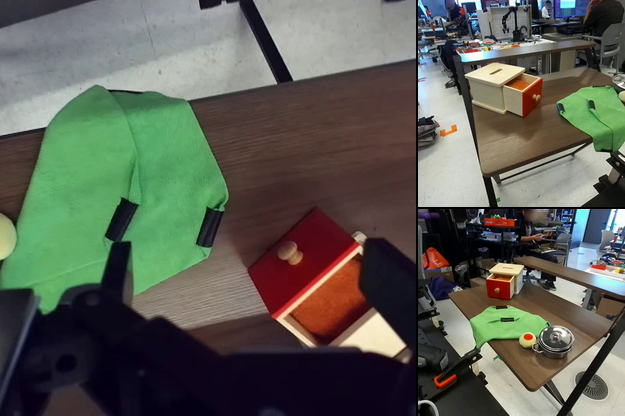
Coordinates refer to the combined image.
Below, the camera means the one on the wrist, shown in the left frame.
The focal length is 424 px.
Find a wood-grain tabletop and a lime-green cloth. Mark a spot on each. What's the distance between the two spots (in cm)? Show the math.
Wood-grain tabletop: pixel (328, 132), depth ≈ 46.3 cm
Lime-green cloth: pixel (102, 179), depth ≈ 44.8 cm
Gap across the image ≈ 25.0 cm
Depth gap = 46.3 − 44.8 = 1.5 cm
Straight-line distance = √(gap across the image² + depth gap²) = √(25.0² + 1.5²) = 25.0 cm
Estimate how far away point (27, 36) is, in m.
1.00
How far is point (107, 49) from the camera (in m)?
1.04
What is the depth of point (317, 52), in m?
1.15
